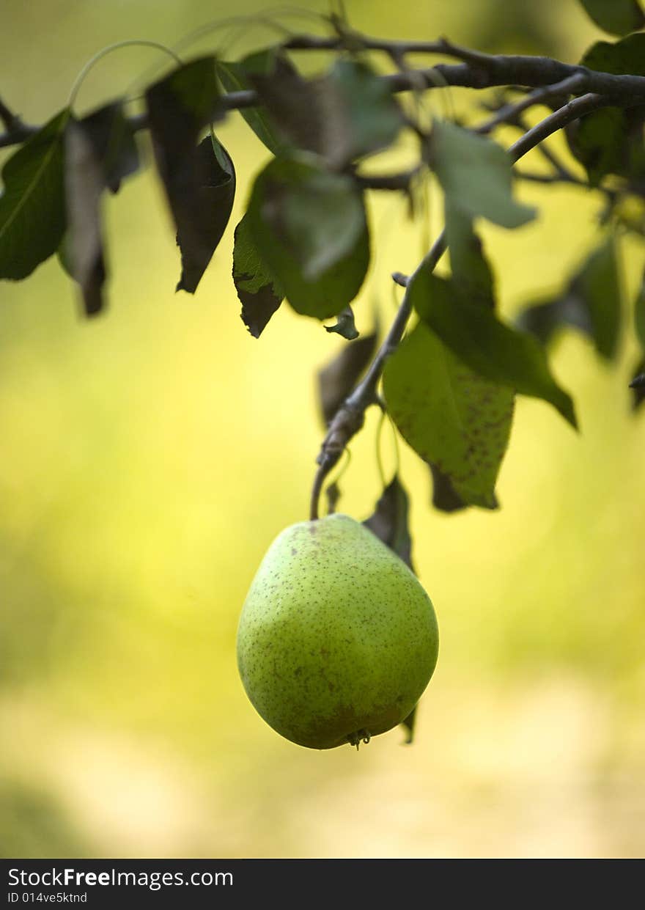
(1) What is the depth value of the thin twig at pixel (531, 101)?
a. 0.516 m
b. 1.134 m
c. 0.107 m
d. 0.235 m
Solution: a. 0.516 m
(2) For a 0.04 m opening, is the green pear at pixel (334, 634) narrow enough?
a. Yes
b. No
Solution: b. No
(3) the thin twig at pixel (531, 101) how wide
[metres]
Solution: 0.004 m.
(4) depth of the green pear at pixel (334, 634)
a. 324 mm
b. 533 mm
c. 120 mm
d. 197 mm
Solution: b. 533 mm
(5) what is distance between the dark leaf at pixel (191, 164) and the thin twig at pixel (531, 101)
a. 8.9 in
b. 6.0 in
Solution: b. 6.0 in
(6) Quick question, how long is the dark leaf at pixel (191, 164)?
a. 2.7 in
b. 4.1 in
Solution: a. 2.7 in
